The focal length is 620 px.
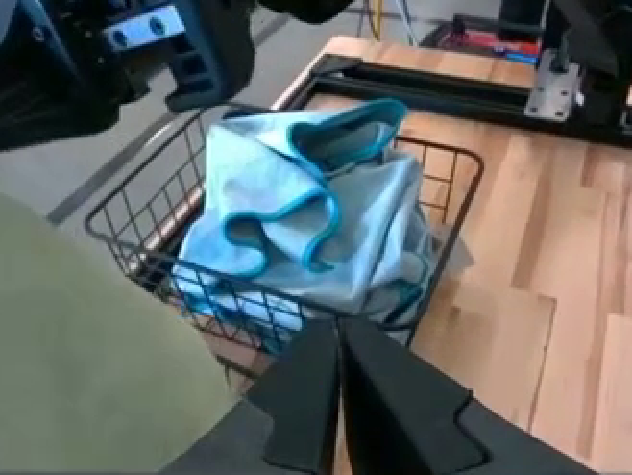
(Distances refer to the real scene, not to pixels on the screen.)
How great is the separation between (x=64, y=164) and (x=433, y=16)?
5.769 ft

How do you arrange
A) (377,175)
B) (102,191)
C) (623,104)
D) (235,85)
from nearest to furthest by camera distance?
(235,85) → (377,175) → (623,104) → (102,191)

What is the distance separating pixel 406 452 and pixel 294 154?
17.40 inches

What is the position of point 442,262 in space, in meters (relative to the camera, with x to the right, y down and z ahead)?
(0.098, 0.019, 0.491)

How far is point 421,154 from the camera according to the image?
76.7cm

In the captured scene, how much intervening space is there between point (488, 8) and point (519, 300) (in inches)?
103.70

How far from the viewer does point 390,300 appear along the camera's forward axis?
0.49 m

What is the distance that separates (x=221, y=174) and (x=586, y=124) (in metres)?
0.49

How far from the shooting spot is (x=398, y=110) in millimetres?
552

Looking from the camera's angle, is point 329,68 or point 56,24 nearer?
point 56,24

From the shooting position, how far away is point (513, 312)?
58.1 centimetres

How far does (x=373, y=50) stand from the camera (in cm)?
96.3

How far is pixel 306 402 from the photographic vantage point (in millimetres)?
72

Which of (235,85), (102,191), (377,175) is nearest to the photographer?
(235,85)

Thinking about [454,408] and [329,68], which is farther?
[329,68]

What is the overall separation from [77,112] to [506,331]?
438 millimetres

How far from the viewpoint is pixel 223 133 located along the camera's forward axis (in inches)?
22.58

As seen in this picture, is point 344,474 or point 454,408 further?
point 344,474

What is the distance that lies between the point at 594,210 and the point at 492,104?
0.707 feet

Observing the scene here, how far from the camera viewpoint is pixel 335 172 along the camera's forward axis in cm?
52.9

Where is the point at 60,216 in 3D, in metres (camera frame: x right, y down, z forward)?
(-0.873, -0.072, 2.075)

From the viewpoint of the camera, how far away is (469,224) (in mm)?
673

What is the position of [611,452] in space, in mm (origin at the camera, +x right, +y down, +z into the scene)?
(221, 161, 476)
